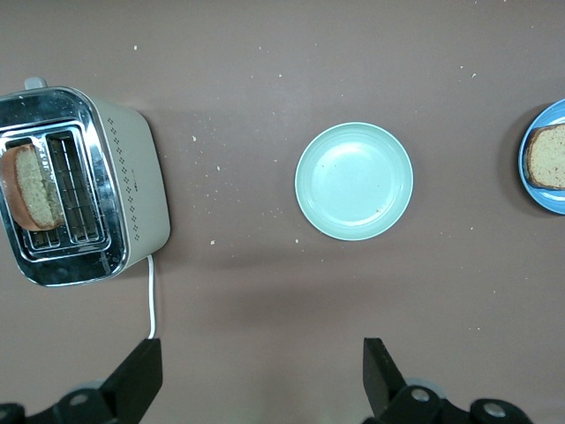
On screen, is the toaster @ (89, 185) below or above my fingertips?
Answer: above
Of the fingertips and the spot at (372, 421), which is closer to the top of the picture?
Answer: the fingertips
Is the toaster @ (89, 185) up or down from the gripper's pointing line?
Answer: up
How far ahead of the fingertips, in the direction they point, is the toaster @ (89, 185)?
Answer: approximately 0.262 m
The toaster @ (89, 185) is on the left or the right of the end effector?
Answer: left
